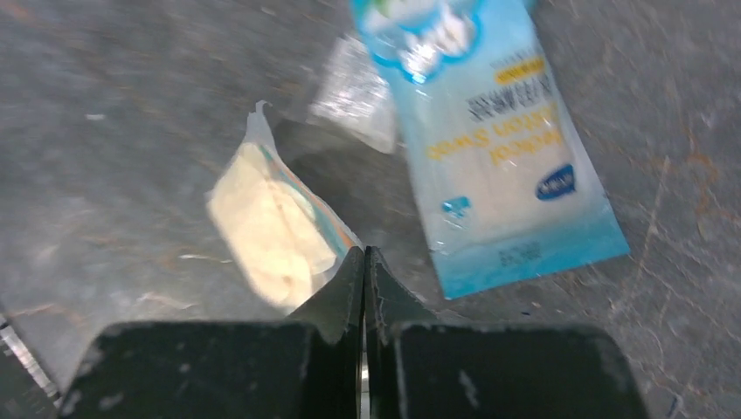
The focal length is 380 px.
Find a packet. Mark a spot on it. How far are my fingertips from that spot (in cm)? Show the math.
Where the fingertips would meet: at (364, 253), depth ≈ 15.0 cm
Packet: at (518, 217), depth ≈ 18.9 cm
Forward = object depth - fingertip depth = 18.9 - 15.0 = 3.9 cm
Right of the fingertips ≈ 7.7 cm
Down from the fingertips ≈ -1.3 cm
Straight-line distance = √(forward² + right² + down²) = √(3.9² + 7.7² + (-1.3)²) = 8.7 cm
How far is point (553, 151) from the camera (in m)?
0.179
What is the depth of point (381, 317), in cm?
8.0
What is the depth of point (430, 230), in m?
0.201
